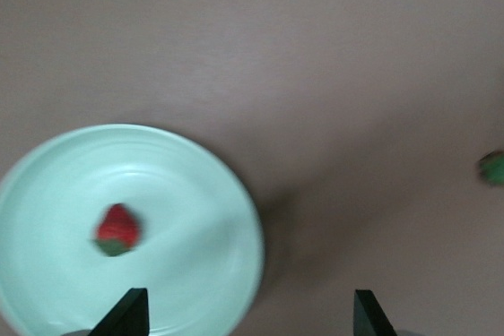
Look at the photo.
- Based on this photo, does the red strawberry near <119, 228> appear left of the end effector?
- yes
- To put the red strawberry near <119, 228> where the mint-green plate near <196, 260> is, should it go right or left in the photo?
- right
